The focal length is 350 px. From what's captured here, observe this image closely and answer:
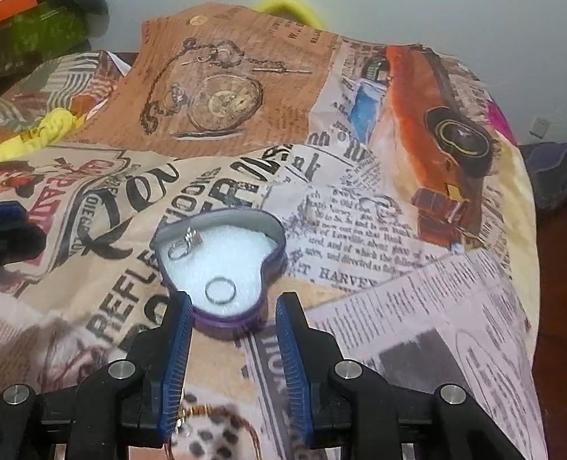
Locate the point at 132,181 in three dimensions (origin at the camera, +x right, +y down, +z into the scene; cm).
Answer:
(-16.2, -5.2, 35.3)

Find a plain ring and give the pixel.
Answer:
[221, 289]

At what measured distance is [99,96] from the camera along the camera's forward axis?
84.9 cm

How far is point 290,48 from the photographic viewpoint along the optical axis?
63.1 cm

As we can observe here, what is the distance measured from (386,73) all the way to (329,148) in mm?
343

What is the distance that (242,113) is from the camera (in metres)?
0.539

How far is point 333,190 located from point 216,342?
7.20 inches

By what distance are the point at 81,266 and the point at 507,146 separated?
679 mm

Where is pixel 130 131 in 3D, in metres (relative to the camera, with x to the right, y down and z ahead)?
(-0.256, -0.168, 0.538)

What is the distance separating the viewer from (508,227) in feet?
1.568

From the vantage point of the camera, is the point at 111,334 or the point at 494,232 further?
the point at 494,232

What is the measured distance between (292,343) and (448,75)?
70.6cm

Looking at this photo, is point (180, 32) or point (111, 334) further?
point (180, 32)

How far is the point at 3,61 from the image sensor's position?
3.640ft

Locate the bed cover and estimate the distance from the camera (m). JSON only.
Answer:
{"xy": [439, 325], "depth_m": 0.251}

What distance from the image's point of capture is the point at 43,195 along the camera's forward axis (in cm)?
31.7

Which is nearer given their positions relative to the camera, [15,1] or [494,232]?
[494,232]

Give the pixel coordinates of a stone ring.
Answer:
[183, 246]

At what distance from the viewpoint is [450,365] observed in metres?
0.225

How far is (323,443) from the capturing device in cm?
6.7
